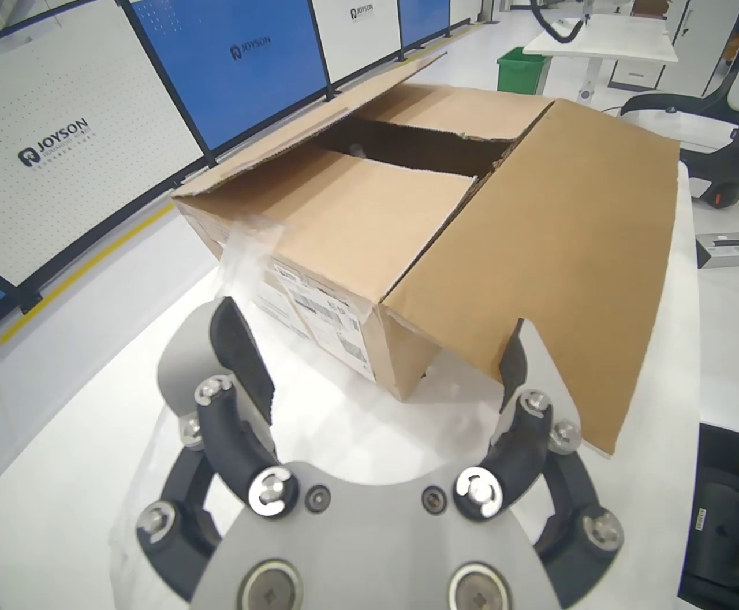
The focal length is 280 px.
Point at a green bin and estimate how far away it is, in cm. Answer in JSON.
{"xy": [519, 68], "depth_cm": 142.4}
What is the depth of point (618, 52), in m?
0.95
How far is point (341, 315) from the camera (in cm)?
18.2
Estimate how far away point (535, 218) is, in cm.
15.1
